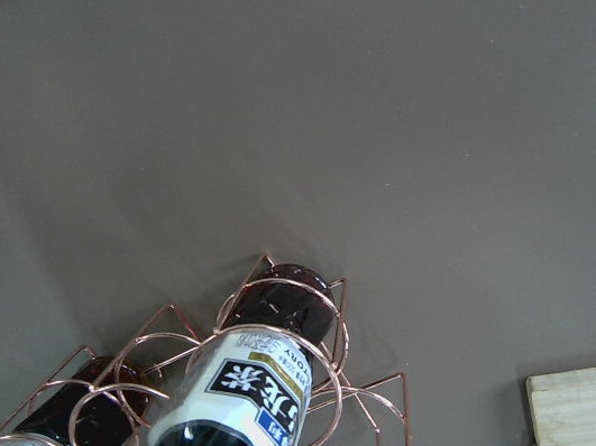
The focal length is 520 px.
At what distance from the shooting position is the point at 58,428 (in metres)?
0.331

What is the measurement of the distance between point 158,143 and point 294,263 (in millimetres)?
123

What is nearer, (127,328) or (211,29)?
(211,29)

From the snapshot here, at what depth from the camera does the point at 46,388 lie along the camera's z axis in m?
0.394

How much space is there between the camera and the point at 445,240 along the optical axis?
345 mm

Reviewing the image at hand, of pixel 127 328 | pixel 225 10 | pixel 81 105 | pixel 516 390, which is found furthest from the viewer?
pixel 127 328

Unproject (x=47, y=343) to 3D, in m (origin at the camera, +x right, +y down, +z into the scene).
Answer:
(-0.204, 0.099, 0.427)

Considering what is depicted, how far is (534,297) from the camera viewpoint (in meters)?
0.350

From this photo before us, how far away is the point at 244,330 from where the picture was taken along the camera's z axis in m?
0.259

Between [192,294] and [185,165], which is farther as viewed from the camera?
[192,294]

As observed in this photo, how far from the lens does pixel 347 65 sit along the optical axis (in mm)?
315

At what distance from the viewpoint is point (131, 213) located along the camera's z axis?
37.3 cm

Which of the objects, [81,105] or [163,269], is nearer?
[81,105]

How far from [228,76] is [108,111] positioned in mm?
86

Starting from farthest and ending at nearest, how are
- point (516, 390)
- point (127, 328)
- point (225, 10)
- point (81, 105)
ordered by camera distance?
point (127, 328)
point (516, 390)
point (81, 105)
point (225, 10)

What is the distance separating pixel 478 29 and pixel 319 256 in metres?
0.174

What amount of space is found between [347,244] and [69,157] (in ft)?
0.662

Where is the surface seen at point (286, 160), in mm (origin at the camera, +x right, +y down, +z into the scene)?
(-7, -41, 342)

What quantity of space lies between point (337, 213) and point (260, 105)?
0.283ft

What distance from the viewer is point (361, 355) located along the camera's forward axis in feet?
1.271

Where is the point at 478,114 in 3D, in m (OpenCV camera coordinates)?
(0.110, -0.066, 0.314)

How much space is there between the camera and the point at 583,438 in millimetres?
367

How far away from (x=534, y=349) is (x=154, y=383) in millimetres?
294
